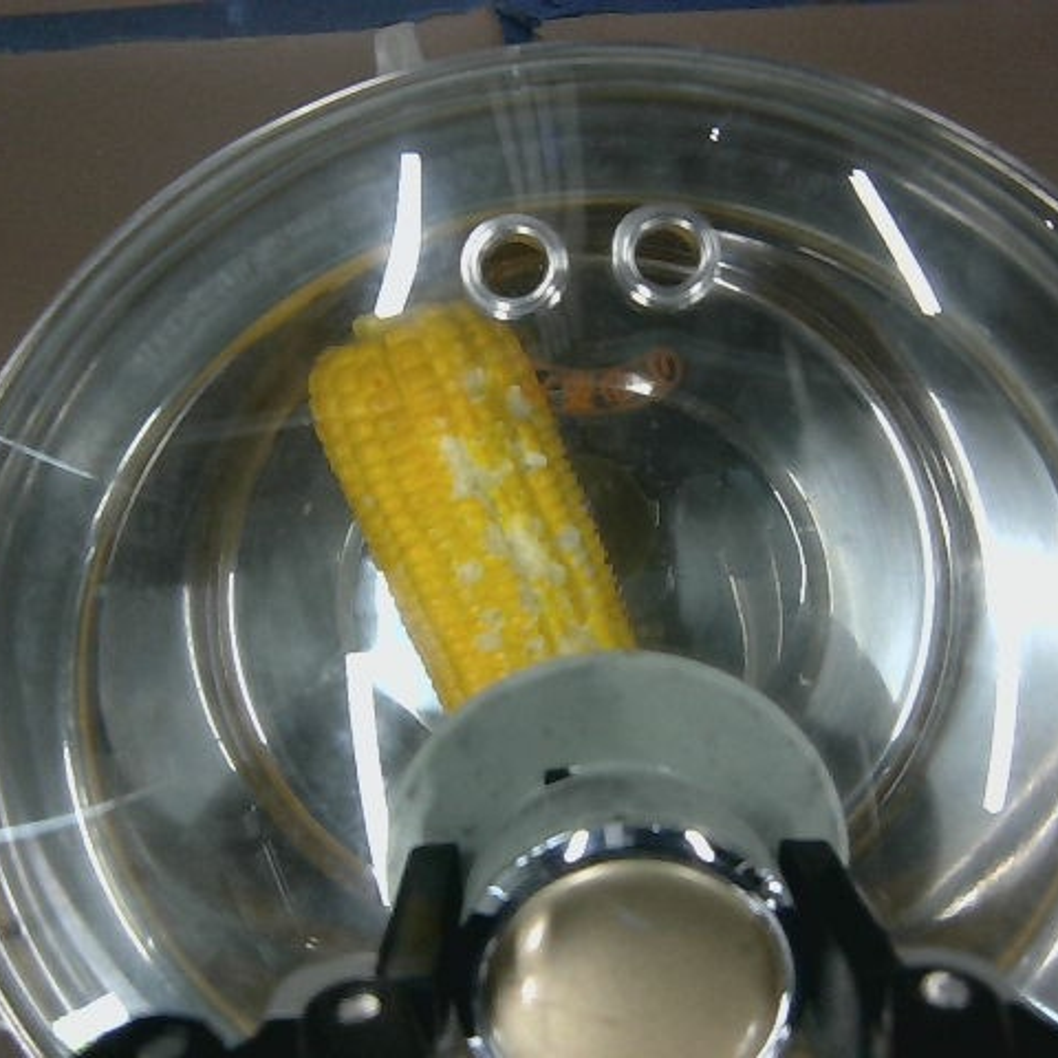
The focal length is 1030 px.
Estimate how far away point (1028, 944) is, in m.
0.209
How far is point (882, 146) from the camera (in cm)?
17.4
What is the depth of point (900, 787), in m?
0.271
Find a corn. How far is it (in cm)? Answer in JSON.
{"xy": [474, 508], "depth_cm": 22.1}
